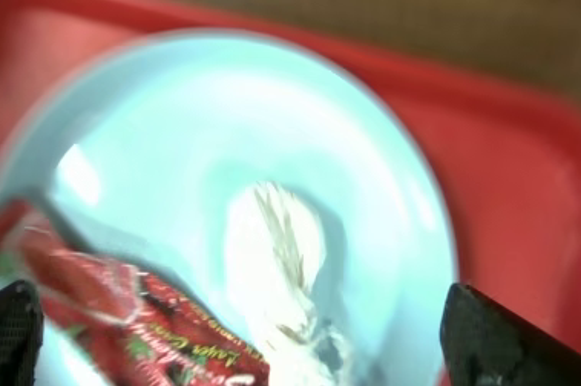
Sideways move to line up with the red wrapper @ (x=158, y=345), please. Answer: 3.3 centimetres to the left or so.
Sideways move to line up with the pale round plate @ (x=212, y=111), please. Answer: 1.2 centimetres to the left or so.
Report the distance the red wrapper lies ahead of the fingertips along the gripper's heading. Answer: 7.0 centimetres in the pointing direction.
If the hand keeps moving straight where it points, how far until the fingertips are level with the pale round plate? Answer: It's 11.8 centimetres.
